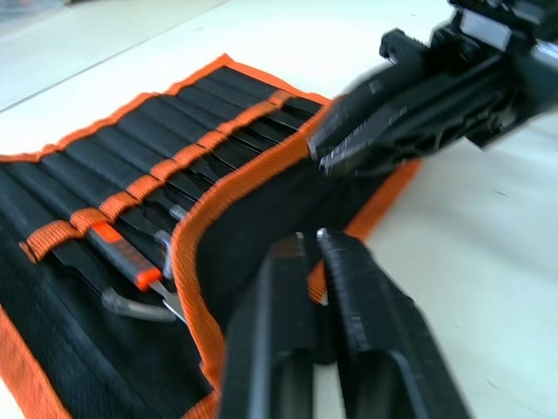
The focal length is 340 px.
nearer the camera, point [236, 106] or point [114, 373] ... point [114, 373]
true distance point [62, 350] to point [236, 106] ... 0.17 m
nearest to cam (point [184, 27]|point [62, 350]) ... point [62, 350]
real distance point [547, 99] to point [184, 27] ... 0.33 m
